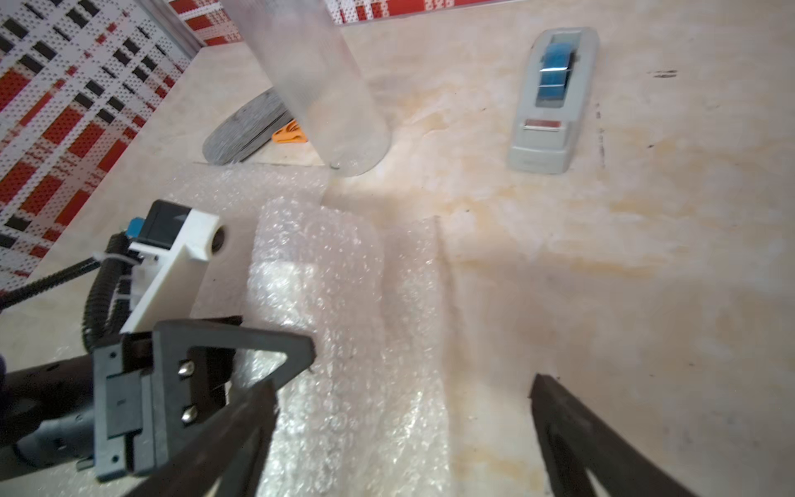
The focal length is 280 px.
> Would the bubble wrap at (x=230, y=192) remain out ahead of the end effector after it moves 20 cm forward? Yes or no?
Yes.
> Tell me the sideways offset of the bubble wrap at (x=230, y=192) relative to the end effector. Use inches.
For the bubble wrap at (x=230, y=192): 9.4 in to the left.
